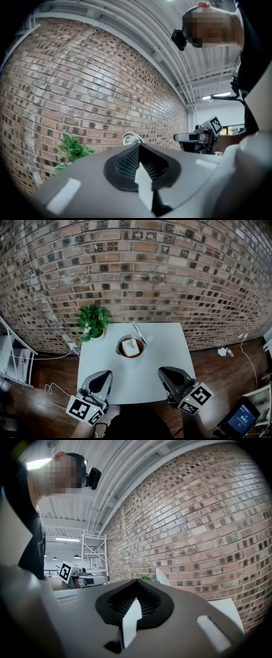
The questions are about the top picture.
the lid at <132, 138> z-depth - 286mm.
pixel <148, 82> z distance from camera - 945mm.
pixel <182, 121> to the lid at <132, 138> straight line - 2425mm.
pixel <88, 82> depth estimate - 430mm.
